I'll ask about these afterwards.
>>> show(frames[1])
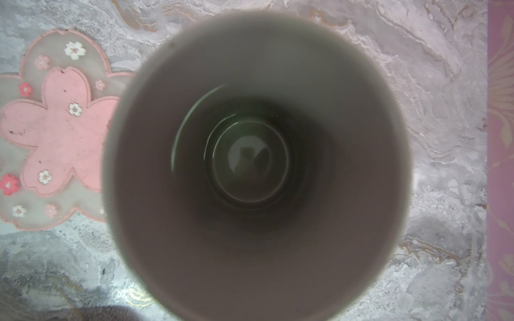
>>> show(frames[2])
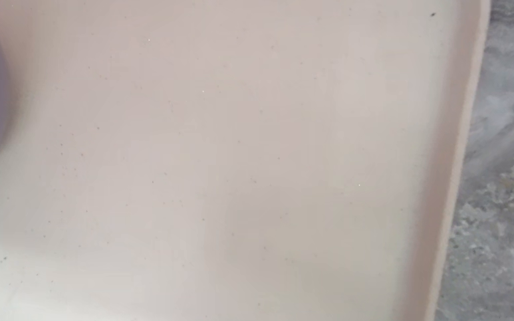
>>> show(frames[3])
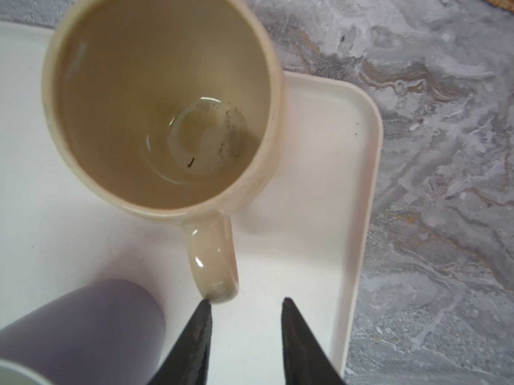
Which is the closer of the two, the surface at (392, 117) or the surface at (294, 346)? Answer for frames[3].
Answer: The surface at (294, 346)
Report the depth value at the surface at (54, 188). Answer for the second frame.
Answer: ~6.7 inches
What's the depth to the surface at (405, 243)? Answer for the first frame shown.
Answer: ~7.3 inches
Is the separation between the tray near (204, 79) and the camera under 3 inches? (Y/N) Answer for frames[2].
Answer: N
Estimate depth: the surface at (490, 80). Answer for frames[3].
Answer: ~7.0 inches
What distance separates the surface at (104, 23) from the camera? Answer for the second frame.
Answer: ~7.0 inches
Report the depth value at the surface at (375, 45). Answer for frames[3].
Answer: ~6.7 inches
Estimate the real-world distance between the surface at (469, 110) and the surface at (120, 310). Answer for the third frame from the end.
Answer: ~15.3 inches
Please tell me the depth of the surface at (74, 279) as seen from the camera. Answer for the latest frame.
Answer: ~6.3 inches
